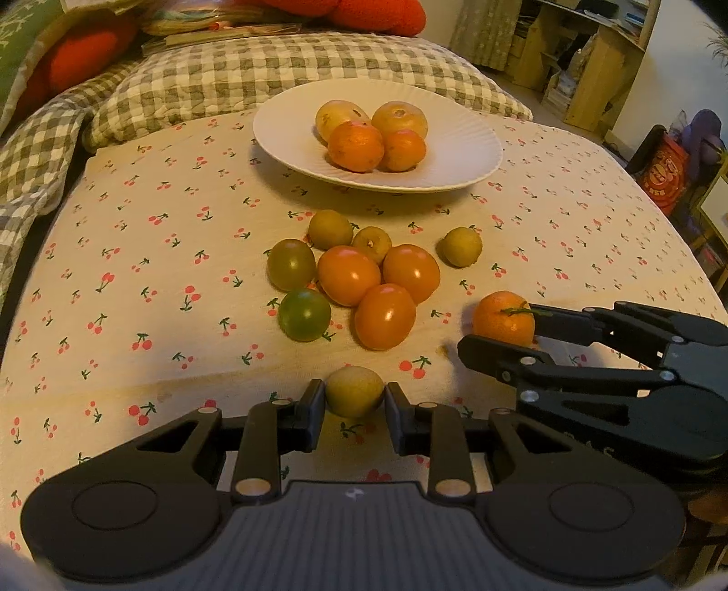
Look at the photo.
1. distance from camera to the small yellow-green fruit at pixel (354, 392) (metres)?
Around 0.142 metres.
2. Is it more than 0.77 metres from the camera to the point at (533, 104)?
Yes
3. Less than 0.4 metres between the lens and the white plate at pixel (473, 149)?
Yes
